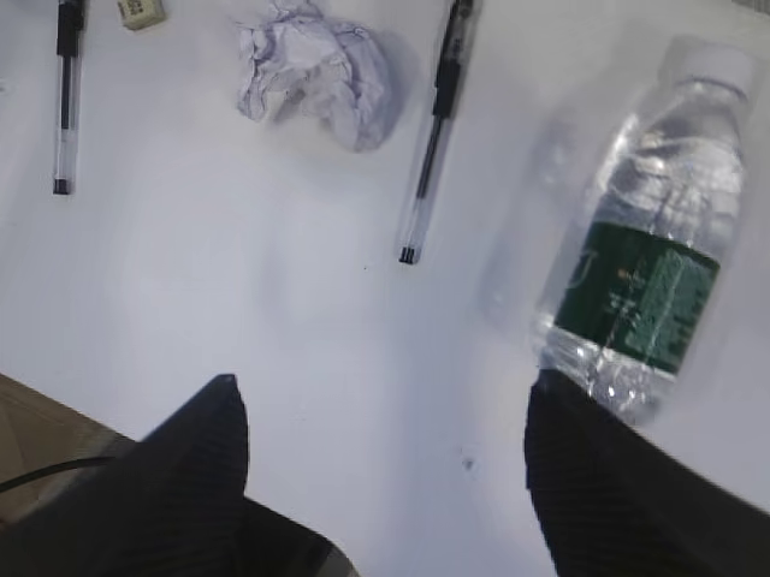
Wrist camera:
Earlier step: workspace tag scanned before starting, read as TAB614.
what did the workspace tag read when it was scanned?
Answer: TAB614
In the photo, does the bottle at (643, 259) appear to the left of the hand?
Answer: no
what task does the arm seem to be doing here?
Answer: It looks like it's picking up or tidying items on a white table.
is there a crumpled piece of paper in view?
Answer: yes, there is
Measured only along the gripper's pointing direction, how far away from the fingertips is the bottle at (643, 259) (metres)? Reply in plain English.
Answer: In the gripper's forward direction, the gap from the tips to the bottle at (643, 259) measures 0.136m.
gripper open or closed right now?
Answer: The gripper is open, with a wide gap between its fingers.
